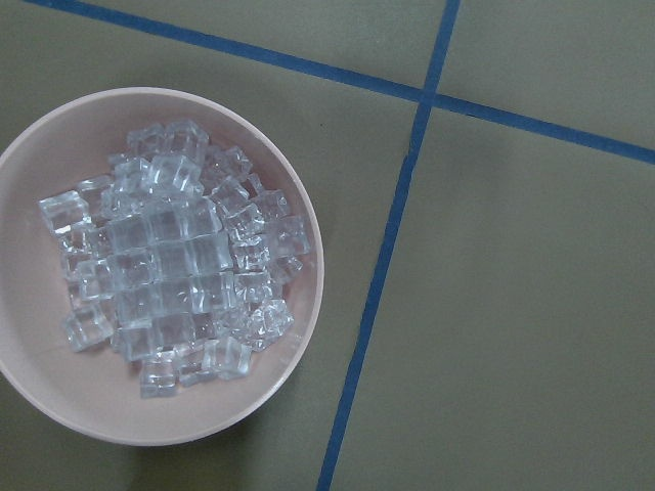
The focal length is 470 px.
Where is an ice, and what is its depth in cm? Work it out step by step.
Position in the image: (64, 210)
Endpoints: (58, 196), (72, 225)
Apparent size = √((72 − 58)² + (225 − 196)²) = 32 px
Actual size ≈ 2.1 cm
Depth = focal length × actual size / apparent size = 470 × 2.1 / 32 = 30.8 cm
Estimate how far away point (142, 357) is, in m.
0.309
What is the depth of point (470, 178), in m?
0.355
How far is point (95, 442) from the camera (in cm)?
36.6
